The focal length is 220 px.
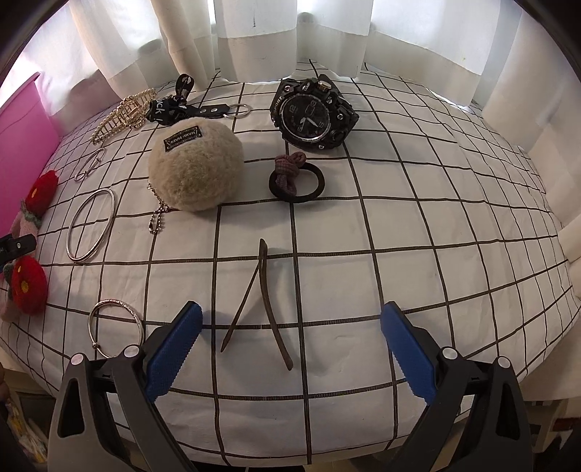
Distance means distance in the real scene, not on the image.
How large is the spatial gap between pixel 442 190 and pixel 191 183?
18.1cm

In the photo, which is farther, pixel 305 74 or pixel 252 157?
pixel 305 74

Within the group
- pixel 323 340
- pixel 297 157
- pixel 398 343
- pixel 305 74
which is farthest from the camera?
pixel 305 74

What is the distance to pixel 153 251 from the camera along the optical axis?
127 millimetres

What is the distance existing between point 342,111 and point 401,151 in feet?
0.23

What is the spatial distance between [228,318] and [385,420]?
0.10 metres

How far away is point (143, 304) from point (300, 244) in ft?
0.34

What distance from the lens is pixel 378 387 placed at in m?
0.09

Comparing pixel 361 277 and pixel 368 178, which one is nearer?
pixel 361 277

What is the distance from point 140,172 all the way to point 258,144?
10.8cm

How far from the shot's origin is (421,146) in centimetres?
16.9

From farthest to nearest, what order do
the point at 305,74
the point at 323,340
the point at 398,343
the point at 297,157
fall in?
the point at 305,74 → the point at 297,157 → the point at 323,340 → the point at 398,343

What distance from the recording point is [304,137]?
0.15 m

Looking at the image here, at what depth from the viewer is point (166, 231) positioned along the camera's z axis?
5.21 inches

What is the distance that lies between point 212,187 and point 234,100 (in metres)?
0.15

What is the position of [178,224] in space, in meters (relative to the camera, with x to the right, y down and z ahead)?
(-0.075, -0.015, 0.134)

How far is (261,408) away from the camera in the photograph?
0.297 ft

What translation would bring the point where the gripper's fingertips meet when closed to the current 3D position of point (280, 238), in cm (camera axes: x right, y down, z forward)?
(-0.8, -4.2, 0.0)

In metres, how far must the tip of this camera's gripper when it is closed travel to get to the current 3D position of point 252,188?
0.08

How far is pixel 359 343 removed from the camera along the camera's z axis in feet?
0.34

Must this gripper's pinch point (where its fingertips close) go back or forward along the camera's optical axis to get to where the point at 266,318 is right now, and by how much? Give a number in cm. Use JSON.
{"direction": "back", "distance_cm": 1.8}

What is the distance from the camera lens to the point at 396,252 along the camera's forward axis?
126 mm

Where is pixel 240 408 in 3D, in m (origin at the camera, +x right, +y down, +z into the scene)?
(-0.026, 0.082, 0.090)

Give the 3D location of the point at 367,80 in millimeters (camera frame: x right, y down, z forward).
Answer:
(103, -227, 229)

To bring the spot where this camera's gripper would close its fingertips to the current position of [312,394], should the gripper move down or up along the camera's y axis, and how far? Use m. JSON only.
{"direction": "down", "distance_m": 0.036}

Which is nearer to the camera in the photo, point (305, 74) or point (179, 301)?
point (179, 301)

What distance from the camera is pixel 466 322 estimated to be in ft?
0.34
